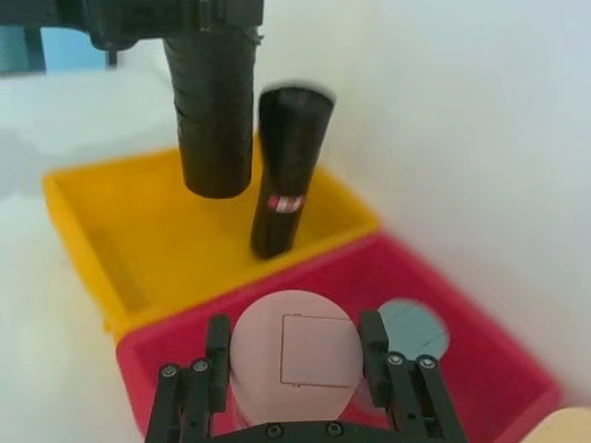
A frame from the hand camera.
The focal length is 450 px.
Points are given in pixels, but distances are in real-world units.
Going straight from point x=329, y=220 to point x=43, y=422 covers 281 millimetres.
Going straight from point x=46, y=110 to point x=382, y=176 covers 410 millimetres.
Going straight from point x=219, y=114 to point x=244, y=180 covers 61 millimetres.
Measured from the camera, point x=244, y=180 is 299 millimetres away.
